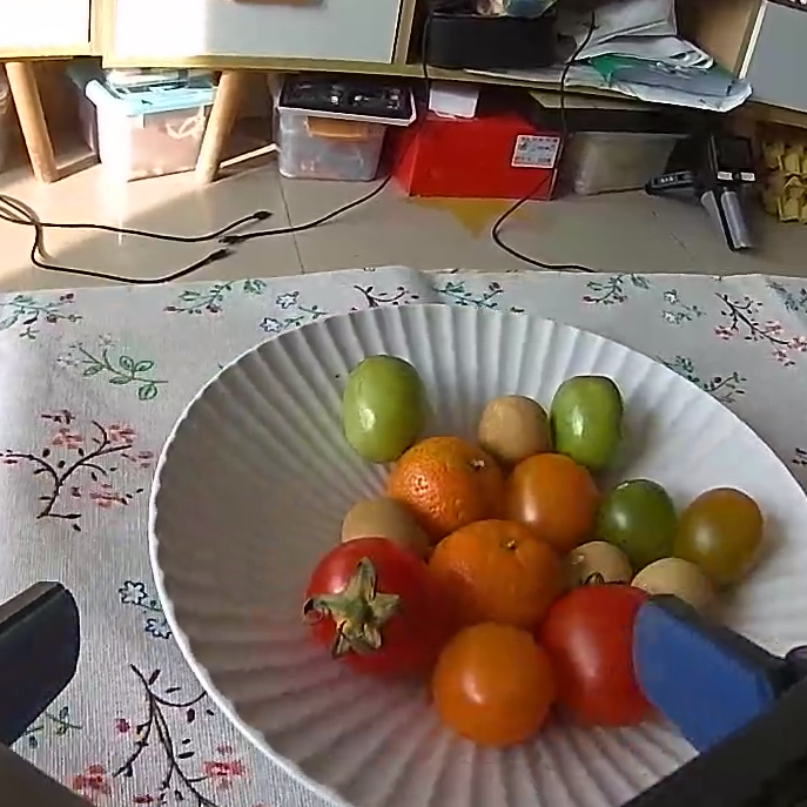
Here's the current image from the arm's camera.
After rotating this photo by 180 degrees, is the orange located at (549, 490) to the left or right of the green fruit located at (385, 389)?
Left.

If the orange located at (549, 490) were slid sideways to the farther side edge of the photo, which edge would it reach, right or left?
Left.

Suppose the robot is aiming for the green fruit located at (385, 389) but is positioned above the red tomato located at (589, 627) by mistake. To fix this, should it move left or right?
Left.

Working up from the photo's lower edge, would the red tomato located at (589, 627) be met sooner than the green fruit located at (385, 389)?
Yes.

